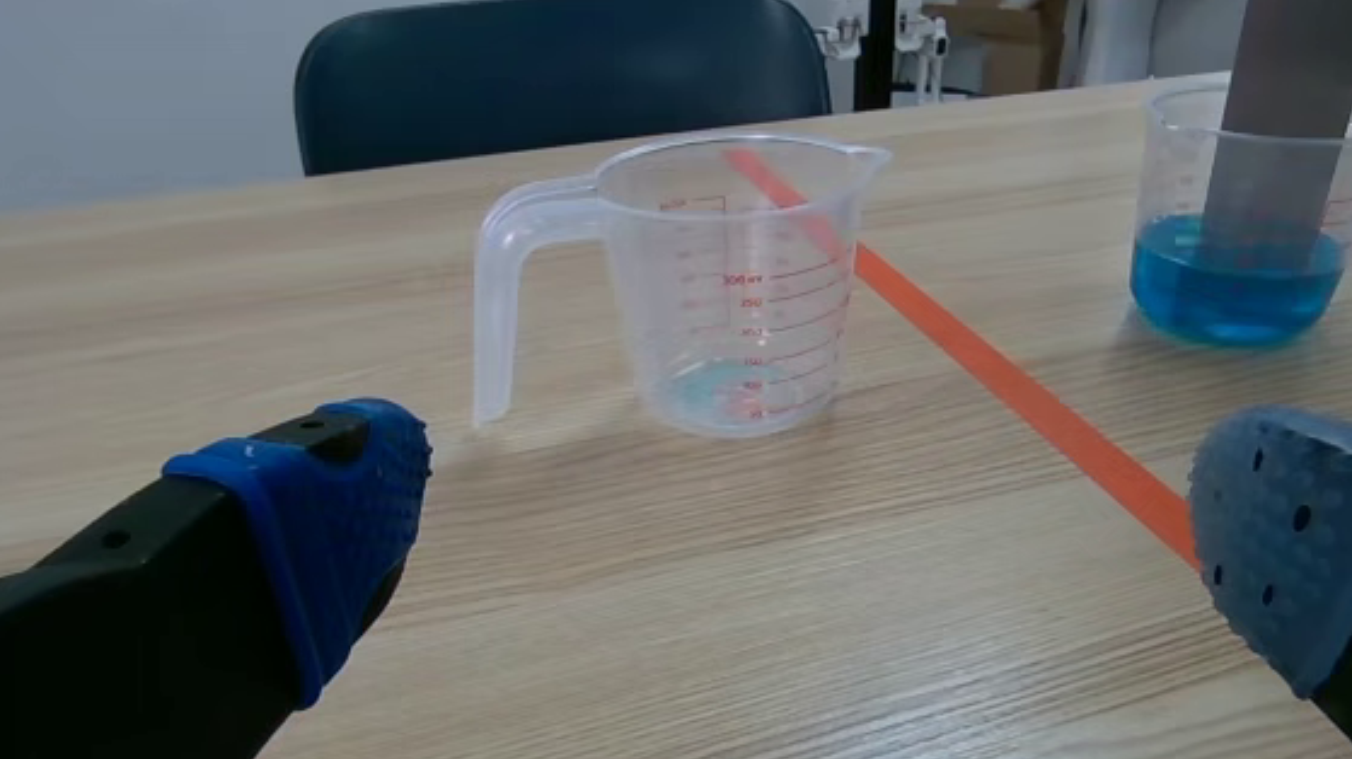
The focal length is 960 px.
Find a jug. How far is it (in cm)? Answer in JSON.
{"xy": [724, 230], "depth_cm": 27.6}
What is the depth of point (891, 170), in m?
0.598
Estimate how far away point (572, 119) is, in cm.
77.1
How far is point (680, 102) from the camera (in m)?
0.788
